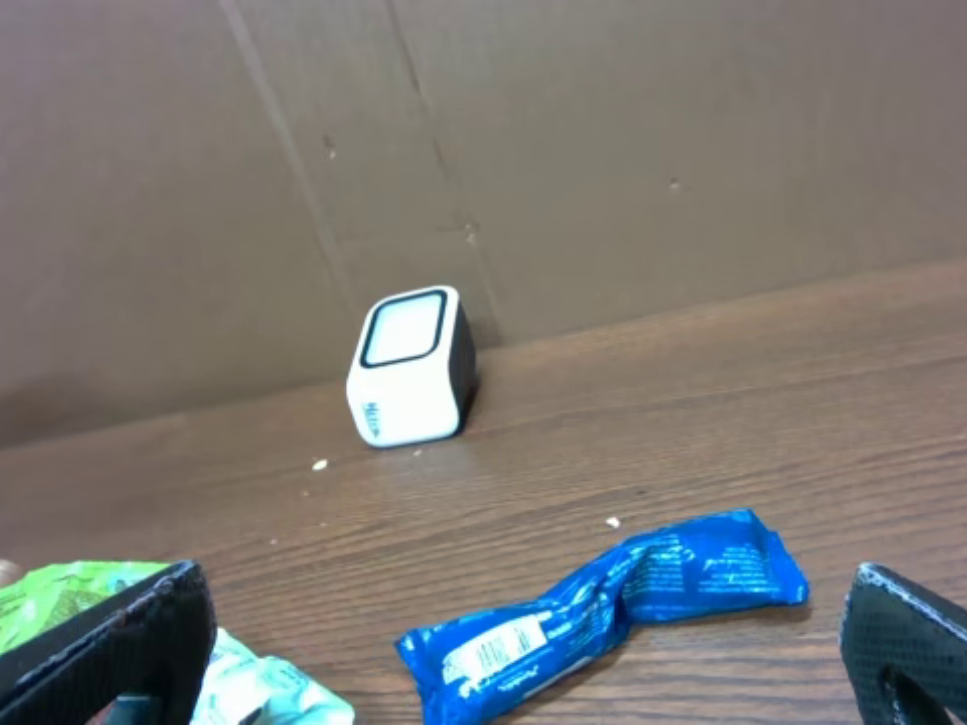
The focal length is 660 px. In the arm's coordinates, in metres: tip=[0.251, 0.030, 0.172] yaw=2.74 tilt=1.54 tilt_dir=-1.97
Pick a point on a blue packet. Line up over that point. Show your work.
Blue packet: at (702, 566)
Spot straight below the gripper: below the picture
Gap right in the picture ≈ 0.038 m
Gap up in the picture ≈ 0.156 m
Picture right, in the arm's axes = (cos(yaw), sin(yaw)) = (cos(2.74), sin(2.74)) = (-0.920, 0.391)
Picture up, in the arm's axes = (-sin(yaw), cos(yaw)) = (-0.391, -0.920)
Move = gap right · picture right + gap up · picture up = 0.038 · (-0.920, 0.391) + 0.156 · (-0.391, -0.920) = (-0.096, -0.129) m
New position = tip + move = (0.251, 0.030) + (-0.096, -0.129) = (0.155, -0.099) m
Distance to move = √((-0.096)² + (-0.129)²) = 0.161 m
Lined up before moving (within 0.02 m)? 0.161 ≥ 0.02, so no
